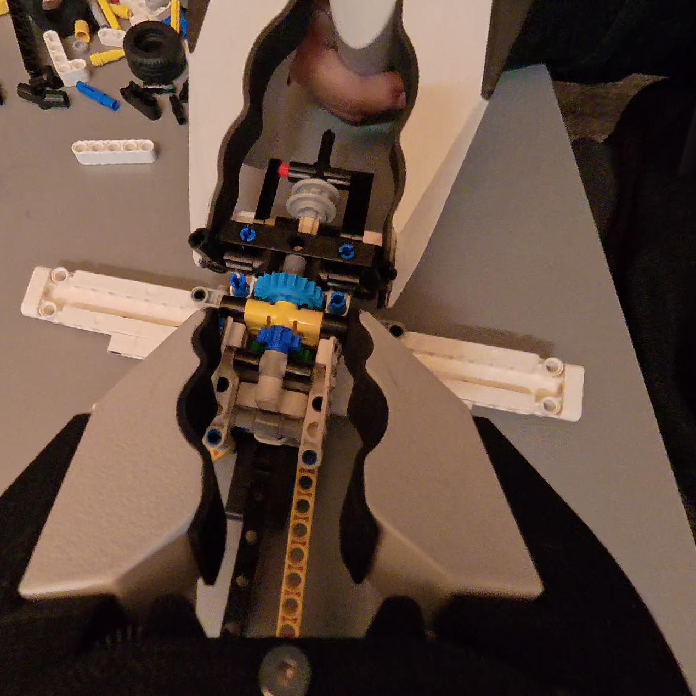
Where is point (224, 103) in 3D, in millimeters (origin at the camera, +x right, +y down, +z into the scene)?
(-40, -76, 139)

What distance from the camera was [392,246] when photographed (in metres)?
0.140

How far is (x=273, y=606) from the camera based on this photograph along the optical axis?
15.9 centimetres

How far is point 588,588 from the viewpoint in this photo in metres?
0.066

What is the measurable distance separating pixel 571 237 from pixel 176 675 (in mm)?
256

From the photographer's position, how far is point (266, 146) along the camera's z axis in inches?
7.39

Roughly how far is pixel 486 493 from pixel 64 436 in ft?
0.266

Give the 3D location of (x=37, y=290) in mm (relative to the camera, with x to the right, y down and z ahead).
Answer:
(-137, -24, 178)

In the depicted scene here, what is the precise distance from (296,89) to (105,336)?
17.0 centimetres

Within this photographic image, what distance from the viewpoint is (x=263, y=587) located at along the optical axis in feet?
0.529

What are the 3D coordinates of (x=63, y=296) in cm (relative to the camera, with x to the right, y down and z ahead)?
(-12.8, -2.2, 18.3)

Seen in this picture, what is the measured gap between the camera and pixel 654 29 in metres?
0.281

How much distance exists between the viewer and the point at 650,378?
0.291 metres

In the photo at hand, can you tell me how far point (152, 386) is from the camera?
0.097 meters

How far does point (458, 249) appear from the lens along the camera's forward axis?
23.3cm

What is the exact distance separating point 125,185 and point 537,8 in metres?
0.222

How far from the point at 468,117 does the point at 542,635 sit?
0.130 meters
